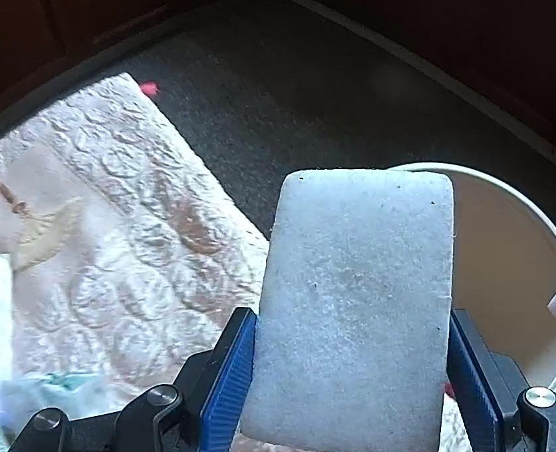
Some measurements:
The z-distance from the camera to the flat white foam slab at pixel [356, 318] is 0.10 m.
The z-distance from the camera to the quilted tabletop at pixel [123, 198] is 0.28 m.
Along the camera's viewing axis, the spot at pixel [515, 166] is 0.99 m out.
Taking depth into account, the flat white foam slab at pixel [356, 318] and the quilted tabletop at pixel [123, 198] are 0.22 m apart.
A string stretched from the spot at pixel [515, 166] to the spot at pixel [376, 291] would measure 1.10 m.
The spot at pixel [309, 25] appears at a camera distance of 1.38 m.
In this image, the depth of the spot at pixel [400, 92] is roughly 1.16 m.
